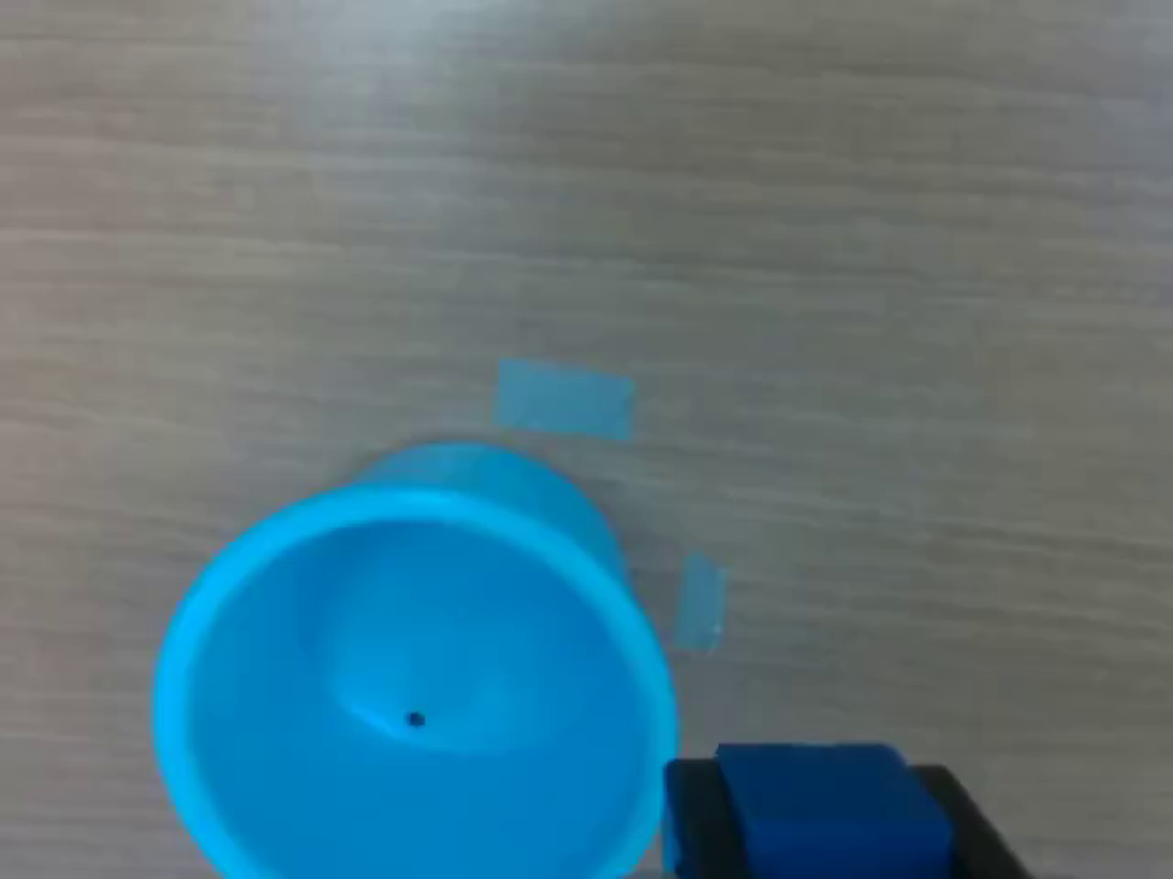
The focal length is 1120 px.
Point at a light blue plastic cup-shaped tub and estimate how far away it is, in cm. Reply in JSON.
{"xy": [413, 685], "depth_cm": 28.6}
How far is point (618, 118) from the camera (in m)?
0.258
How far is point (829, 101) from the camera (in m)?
0.255
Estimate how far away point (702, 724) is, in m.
0.292
